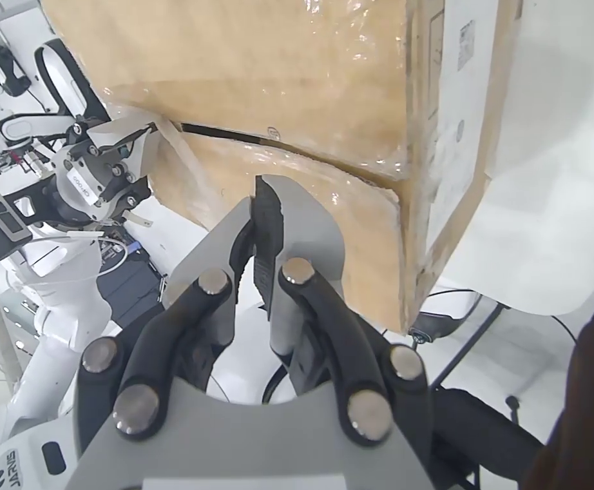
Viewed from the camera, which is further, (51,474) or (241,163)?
(51,474)

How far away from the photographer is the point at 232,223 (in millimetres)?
108

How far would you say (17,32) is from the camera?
224.1 centimetres

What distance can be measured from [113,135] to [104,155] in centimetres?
4.8

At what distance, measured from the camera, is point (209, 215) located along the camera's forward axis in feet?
0.924

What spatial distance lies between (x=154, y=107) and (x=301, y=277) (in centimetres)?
20.2

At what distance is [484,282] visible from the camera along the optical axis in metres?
0.360

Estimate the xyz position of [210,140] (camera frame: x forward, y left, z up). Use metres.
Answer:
(0.195, 0.058, 0.069)

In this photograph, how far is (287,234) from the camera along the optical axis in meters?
0.098

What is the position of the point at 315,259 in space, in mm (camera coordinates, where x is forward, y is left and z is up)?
(97, -5, -4)

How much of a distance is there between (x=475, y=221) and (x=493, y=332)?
126.7 cm

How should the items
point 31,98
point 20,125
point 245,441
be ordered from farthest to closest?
point 31,98
point 20,125
point 245,441

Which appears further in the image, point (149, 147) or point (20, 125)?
point (20, 125)

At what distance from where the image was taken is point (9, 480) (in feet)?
1.239

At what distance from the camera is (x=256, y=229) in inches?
4.51

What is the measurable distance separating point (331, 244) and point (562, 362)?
1.553 m

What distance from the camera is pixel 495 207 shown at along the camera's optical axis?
0.285m
